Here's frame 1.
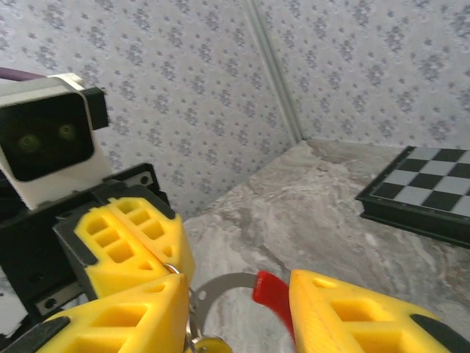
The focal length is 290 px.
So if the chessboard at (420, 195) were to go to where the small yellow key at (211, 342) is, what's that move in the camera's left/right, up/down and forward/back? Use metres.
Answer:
left 0.293 / down 0.041 / back 0.316
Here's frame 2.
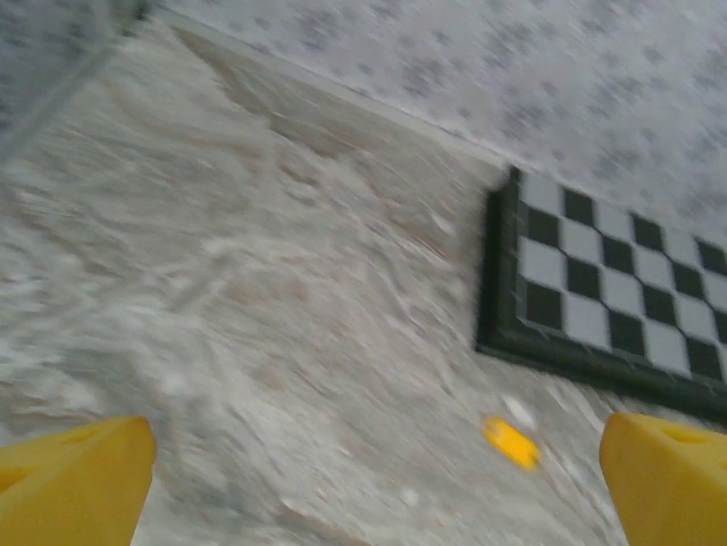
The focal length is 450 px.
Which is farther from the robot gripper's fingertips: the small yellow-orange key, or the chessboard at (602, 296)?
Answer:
chessboard
